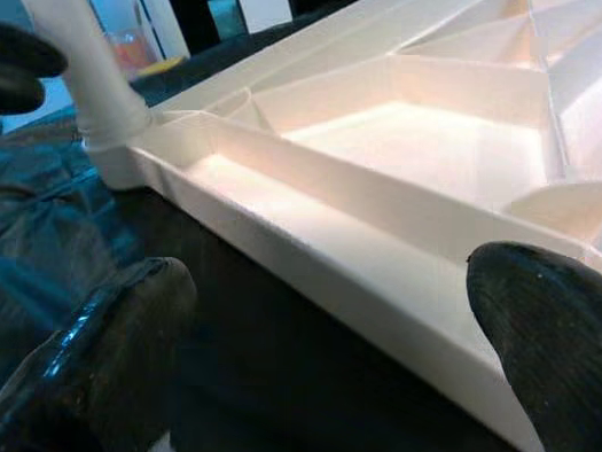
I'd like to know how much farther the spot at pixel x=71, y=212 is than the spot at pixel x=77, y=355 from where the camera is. That's about 271 millimetres.
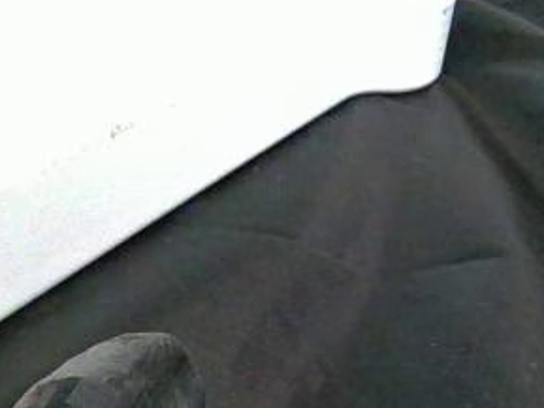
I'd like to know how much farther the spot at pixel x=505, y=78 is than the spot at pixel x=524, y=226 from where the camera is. That's about 85 millimetres.
